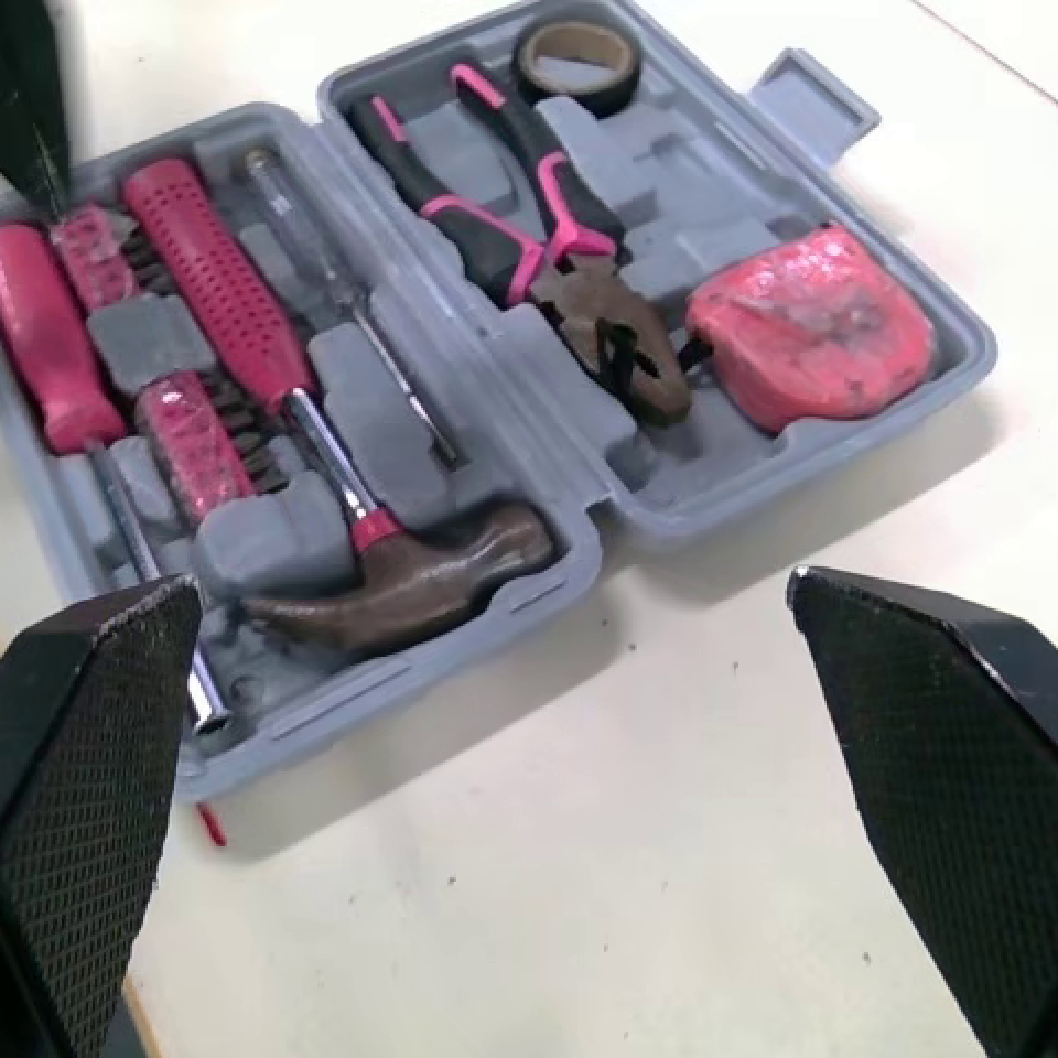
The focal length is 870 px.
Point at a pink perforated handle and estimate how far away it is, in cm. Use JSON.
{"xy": [40, 325], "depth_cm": 24.8}
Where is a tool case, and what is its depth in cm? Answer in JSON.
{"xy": [713, 175], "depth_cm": 27.1}
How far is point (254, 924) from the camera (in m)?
0.187
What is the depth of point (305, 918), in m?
0.187
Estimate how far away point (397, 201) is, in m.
0.265
